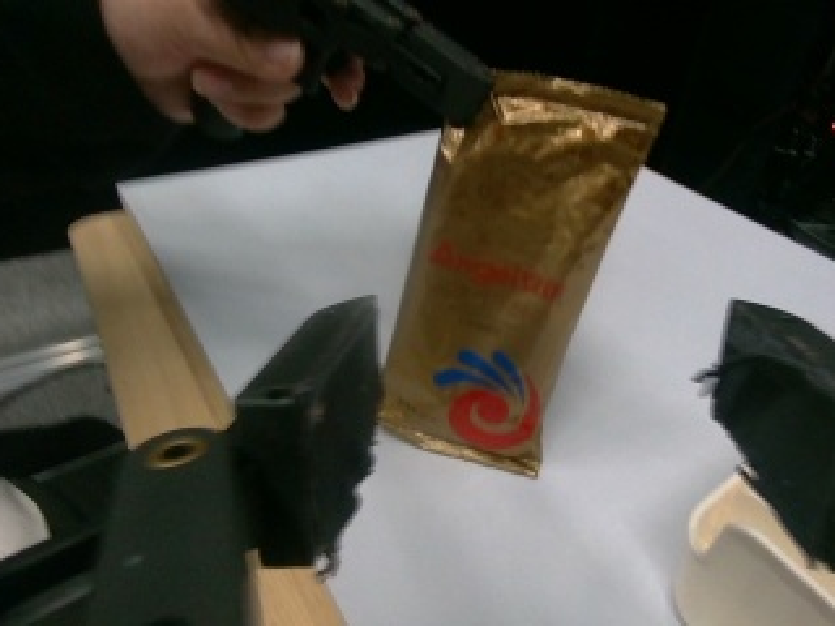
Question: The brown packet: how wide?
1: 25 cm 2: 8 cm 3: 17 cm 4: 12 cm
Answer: 2

